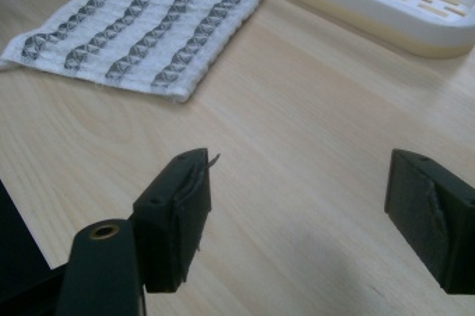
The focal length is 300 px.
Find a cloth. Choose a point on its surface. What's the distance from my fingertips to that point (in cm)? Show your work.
Where the fingertips would meet: at (294, 171), depth ≈ 11.2 cm
Cloth: at (136, 38), depth ≈ 22.1 cm
Forward = object depth − fingertip depth = 22.1 − 11.2 = 10.9 cm
Right of the fingertips ≈ -10.7 cm
Down from the fingertips ≈ -9.0 cm
Total distance = √(forward² + right² + down²) = √(10.9² + (-10.7)² + (-9.0)²) = 17.7 cm
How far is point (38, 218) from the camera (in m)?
0.151
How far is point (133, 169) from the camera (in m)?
0.165
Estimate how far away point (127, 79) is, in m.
0.198
